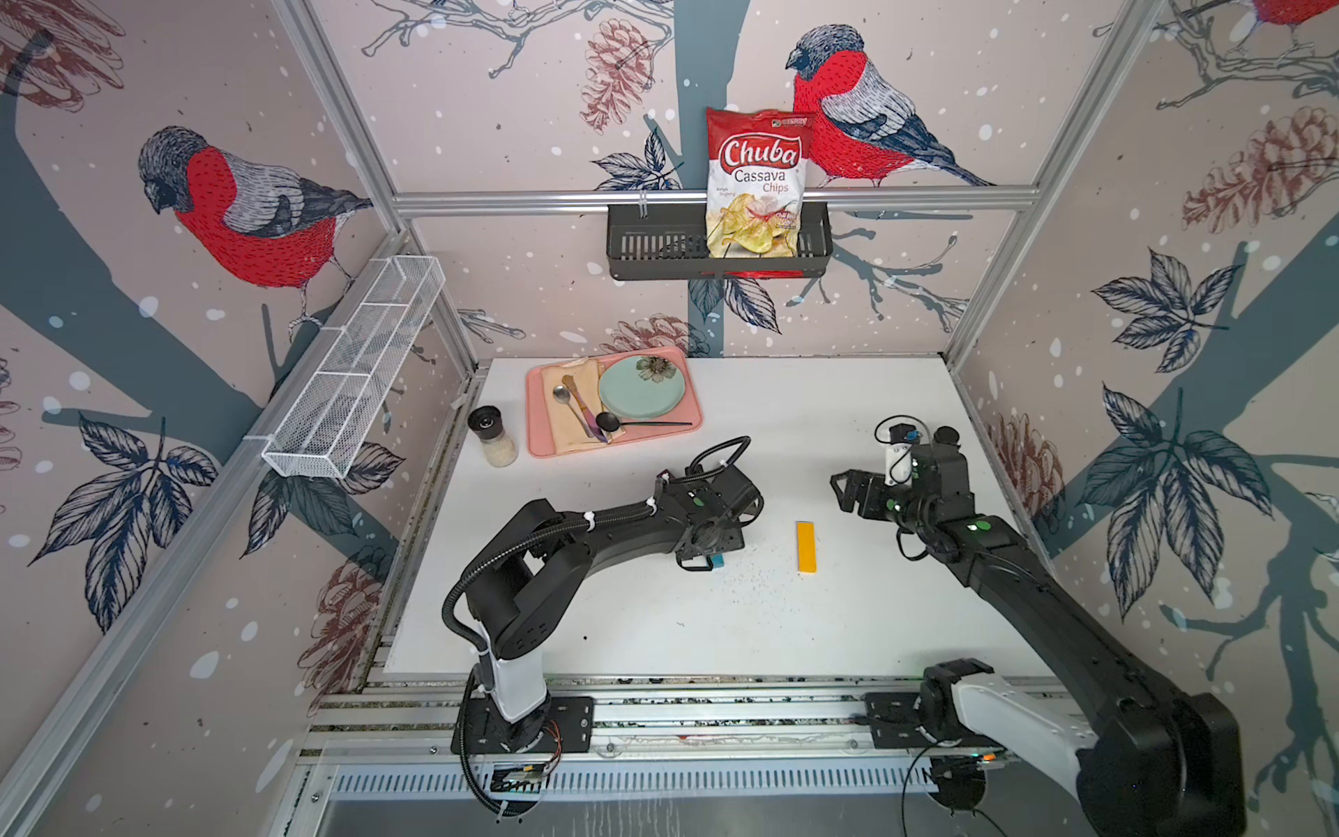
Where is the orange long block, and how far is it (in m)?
(807, 536), 0.943 m
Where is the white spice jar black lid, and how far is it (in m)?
(498, 446), 1.012 m
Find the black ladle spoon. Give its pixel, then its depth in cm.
(604, 421), 108.7 cm
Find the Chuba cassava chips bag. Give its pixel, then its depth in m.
(757, 157), 0.839 m
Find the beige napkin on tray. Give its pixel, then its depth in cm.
(571, 436), 107.7 cm
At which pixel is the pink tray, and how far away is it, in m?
(687, 413), 1.122 m
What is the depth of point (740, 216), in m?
0.88
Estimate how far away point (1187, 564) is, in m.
0.70
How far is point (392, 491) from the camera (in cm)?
96.8
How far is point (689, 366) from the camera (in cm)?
121.4
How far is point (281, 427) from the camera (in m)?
0.66
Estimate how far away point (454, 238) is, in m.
1.01
